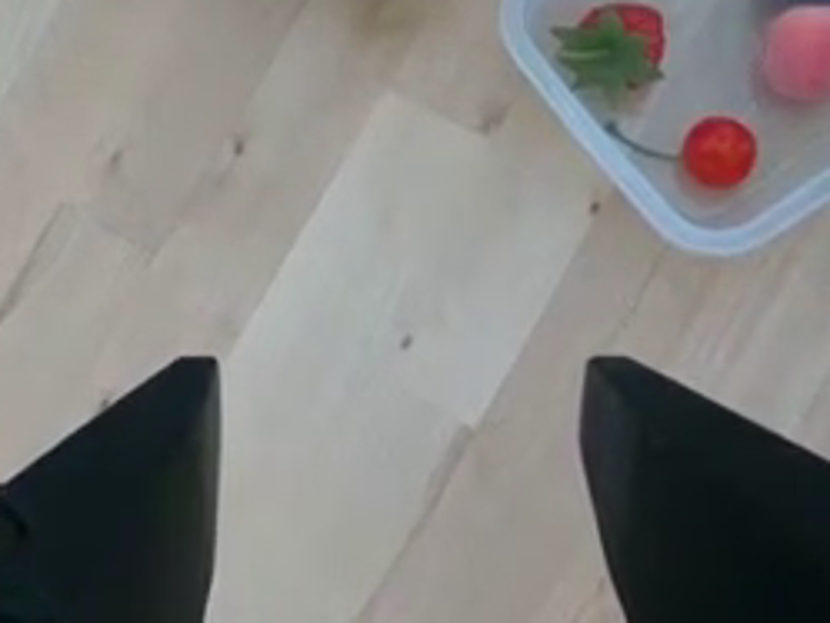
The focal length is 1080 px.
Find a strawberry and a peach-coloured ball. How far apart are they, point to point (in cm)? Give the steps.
Strawberry: pixel (611, 48), depth: about 37.9 cm
Peach-coloured ball: pixel (808, 51), depth: about 36.5 cm
Offset across the image: about 6.4 cm
Depth offset = 37.9 - 36.5 = 1.4 cm
Distance = sqrt(offset across the image^2 + depth offset^2) = sqrt(6.4^2 + 1.4^2) = 6.6 cm
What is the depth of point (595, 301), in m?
0.388
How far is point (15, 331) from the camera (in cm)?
42.9
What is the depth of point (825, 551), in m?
0.066
